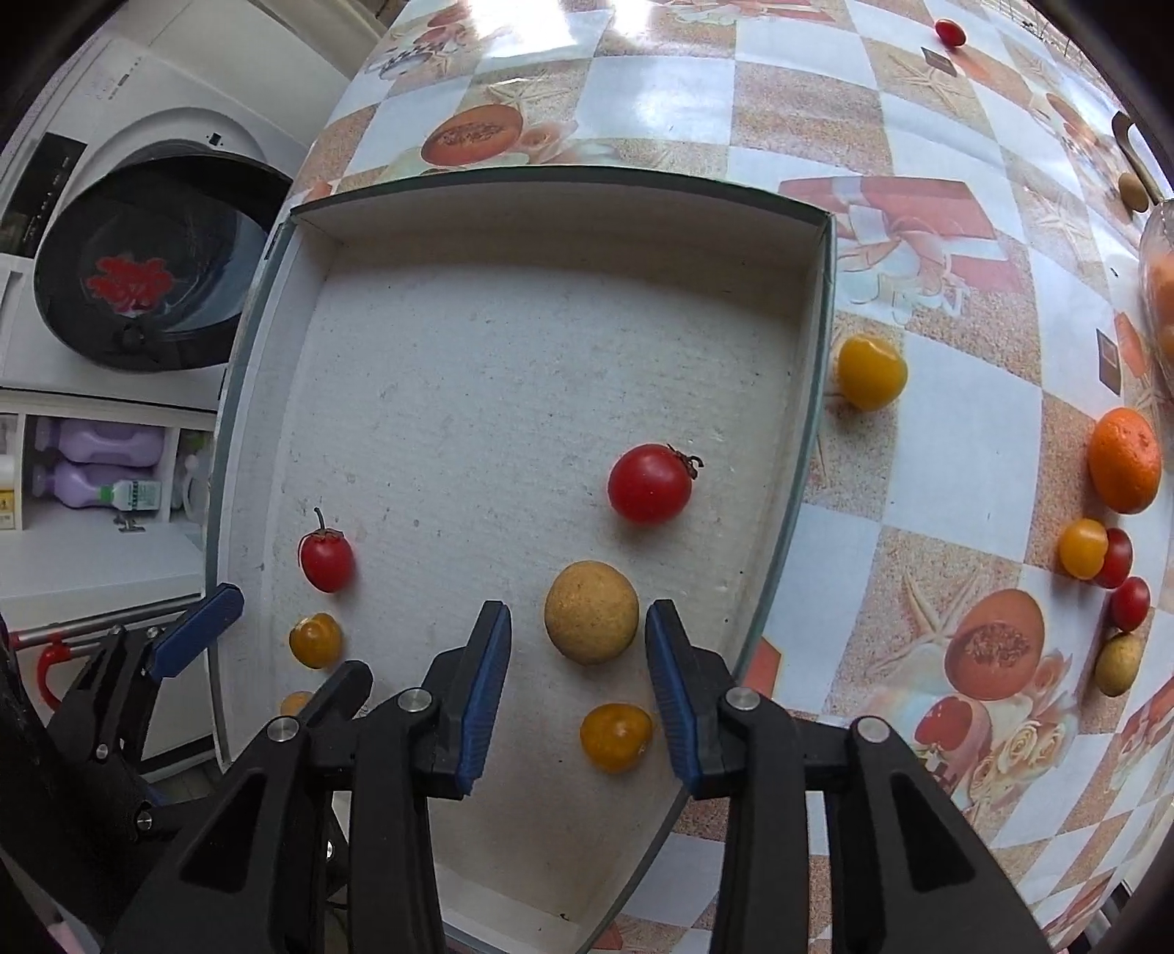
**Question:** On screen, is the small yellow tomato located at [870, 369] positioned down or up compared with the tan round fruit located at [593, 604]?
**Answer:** up

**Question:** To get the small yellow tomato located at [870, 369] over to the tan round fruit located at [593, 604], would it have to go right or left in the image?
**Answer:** left

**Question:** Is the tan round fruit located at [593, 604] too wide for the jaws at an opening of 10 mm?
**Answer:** yes

